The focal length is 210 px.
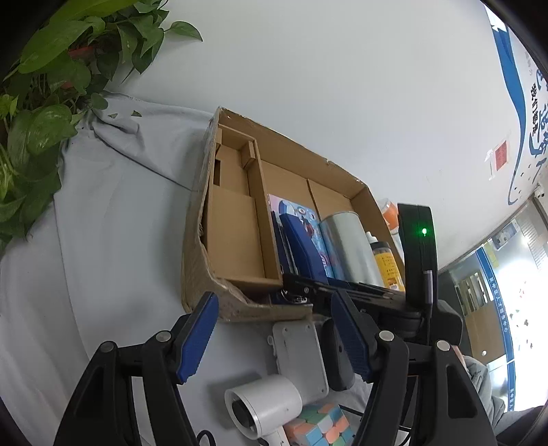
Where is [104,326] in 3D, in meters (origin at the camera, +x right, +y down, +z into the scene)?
(-0.163, 0.086, 0.141)

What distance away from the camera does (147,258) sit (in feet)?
0.68

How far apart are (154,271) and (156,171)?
16.3 centimetres

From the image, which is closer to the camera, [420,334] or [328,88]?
[420,334]

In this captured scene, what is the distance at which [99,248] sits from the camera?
17.5 cm

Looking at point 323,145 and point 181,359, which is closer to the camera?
point 181,359

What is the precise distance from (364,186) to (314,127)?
8.89 inches

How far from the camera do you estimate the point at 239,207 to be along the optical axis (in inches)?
10.50

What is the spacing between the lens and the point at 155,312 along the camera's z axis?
0.600ft

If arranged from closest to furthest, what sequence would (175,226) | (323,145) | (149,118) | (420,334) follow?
(420,334) → (175,226) → (149,118) → (323,145)

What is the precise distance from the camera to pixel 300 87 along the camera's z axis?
0.41 meters

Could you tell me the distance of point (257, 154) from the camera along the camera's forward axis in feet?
1.07

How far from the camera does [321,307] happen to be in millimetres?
179

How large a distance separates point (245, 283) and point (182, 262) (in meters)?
0.09

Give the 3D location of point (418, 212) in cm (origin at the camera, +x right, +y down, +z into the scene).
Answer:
(11.3, -1.9, 13.6)

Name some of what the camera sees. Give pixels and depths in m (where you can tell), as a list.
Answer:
- grey cloth [102, 240]: 0.182 m
- box [205, 274]: 0.163 m
- stapler [301, 243]: 0.240 m
- pastel puzzle cube [322, 425]
- white handheld fan [267, 404]: 0.142 m
- grey flat case [339, 360]: 0.245 m

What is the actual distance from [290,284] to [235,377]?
121mm

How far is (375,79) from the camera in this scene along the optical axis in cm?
38.9
